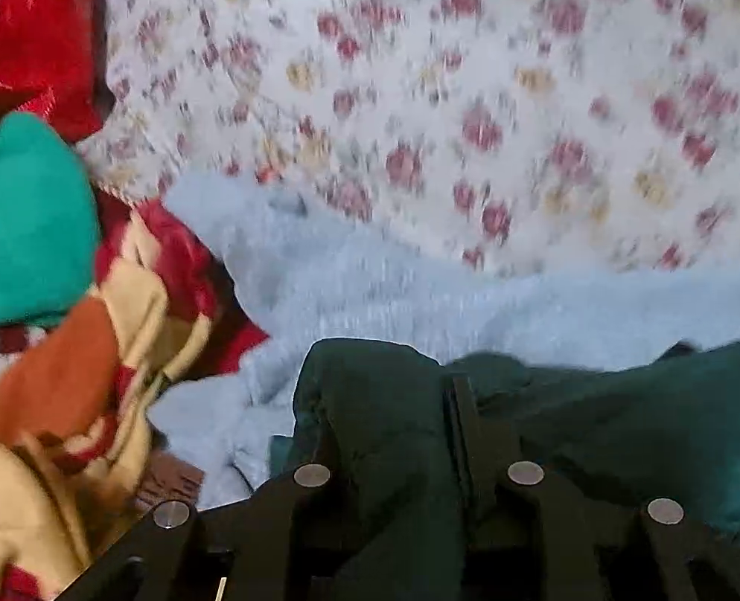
I want to know how far the surface at column 17, row 275 is from the surface at column 345, row 73. Tell me briefly. Estimated: 0.26 metres.
I want to know how far the surface at column 517, row 138 is from the surface at column 651, row 72. Tell me briefly. Estimated: 0.11 metres.
I want to know how far the surface at column 206, row 498 is from the surface at column 396, row 412. Tell me briefly. Estimated: 0.13 metres.
What depth would a depth sensor at the camera report for the surface at column 447, row 534? Tell me briefly. 0.08 metres.
i need the depth for the surface at column 206, row 498
Tell me briefly. Roughly 0.19 metres.
